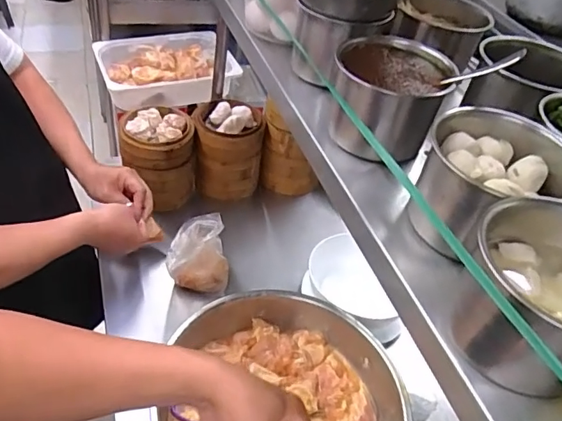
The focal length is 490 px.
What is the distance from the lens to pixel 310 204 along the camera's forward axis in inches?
43.08

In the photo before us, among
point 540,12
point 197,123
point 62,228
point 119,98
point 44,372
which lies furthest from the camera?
point 540,12

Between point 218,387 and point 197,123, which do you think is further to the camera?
point 197,123

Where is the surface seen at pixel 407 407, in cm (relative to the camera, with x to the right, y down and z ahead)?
(16.5, 25.8, 65.5)

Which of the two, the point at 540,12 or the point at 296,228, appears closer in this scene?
the point at 296,228

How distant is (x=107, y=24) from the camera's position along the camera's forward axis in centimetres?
155.5

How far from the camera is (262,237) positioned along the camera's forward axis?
3.515 feet

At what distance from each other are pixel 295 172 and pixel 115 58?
851 millimetres

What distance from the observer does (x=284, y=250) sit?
1.048 metres

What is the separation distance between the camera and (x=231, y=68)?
5.200 feet

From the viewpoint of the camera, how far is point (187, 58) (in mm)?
1589

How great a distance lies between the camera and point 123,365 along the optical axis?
0.438m

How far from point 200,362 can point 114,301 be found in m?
0.458

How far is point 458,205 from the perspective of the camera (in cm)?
42.3

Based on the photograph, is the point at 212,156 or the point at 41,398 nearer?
the point at 41,398

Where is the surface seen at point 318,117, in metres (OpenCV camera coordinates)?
(0.048, -0.120, 0.642)

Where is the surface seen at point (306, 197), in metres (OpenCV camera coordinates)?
(0.056, -0.030, 1.107)

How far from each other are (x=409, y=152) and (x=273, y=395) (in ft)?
0.947

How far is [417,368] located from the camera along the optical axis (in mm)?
855

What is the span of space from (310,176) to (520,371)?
766 millimetres

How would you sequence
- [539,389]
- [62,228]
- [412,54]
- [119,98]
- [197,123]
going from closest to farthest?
[539,389], [412,54], [62,228], [197,123], [119,98]

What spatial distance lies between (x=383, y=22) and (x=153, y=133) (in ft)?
1.671

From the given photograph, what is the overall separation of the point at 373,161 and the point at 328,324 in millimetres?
332
